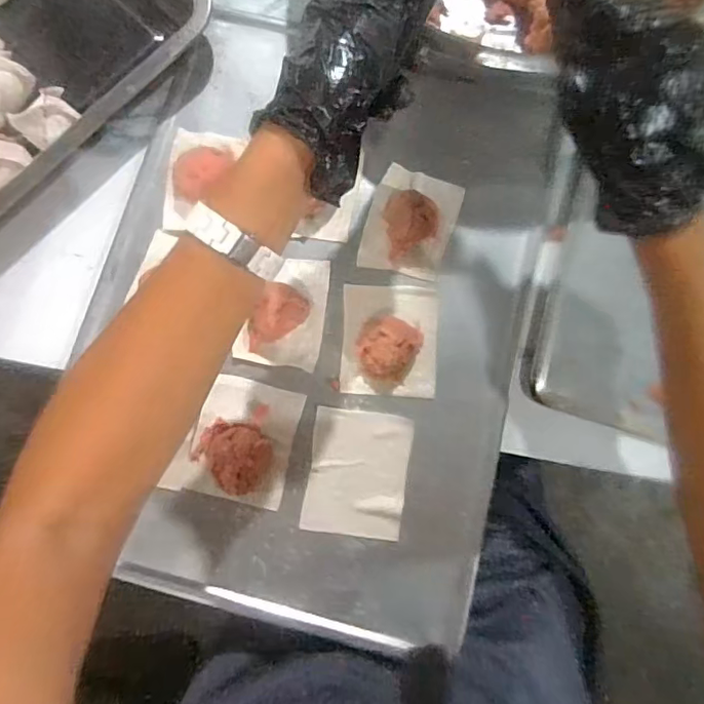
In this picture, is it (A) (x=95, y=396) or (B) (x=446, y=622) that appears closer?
(A) (x=95, y=396)

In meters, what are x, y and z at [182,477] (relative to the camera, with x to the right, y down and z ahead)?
(-0.125, 0.088, 0.443)

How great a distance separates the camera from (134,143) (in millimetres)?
462

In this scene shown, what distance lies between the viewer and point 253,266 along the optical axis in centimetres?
27.7

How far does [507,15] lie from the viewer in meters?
0.451

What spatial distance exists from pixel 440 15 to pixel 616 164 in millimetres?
275

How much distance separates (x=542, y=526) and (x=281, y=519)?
235mm

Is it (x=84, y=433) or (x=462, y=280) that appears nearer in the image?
(x=84, y=433)

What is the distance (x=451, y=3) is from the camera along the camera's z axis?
0.463m

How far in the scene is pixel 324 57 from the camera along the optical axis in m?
0.258

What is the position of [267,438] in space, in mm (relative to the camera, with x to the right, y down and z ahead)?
(-60, 59, 427)

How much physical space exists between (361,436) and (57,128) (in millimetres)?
339

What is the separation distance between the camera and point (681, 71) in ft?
0.825

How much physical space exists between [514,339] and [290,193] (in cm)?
24.8

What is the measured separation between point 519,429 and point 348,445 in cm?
13.0

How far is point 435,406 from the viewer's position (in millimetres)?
453

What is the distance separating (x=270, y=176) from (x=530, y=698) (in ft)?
1.303

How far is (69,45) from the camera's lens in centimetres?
45.6

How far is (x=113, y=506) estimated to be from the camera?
0.898 feet

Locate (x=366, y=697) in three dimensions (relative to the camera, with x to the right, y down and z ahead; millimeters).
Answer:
(10, 222, 417)

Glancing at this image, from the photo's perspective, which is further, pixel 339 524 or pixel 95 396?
pixel 339 524
